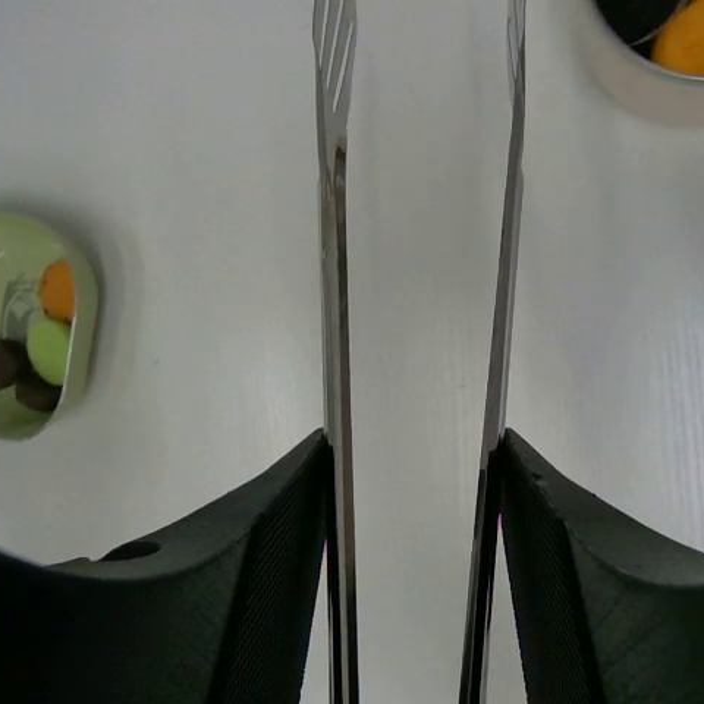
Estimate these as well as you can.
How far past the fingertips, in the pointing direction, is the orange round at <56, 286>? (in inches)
Still 7.6 inches.
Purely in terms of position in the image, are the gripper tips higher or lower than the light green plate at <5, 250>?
In the image, the gripper tips appear lower than the light green plate at <5, 250>.
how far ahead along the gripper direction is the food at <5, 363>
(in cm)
About 15.9 centimetres, forward only.
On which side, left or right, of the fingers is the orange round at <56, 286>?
From what I can see, left.
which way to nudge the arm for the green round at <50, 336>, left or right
It's left for the green round at <50, 336>.
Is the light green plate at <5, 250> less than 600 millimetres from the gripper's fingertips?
Yes.
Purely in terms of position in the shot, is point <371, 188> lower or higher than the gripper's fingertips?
Point <371, 188> is higher in the shot.
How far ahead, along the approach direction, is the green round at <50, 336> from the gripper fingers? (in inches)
About 6.6 inches, forward only.
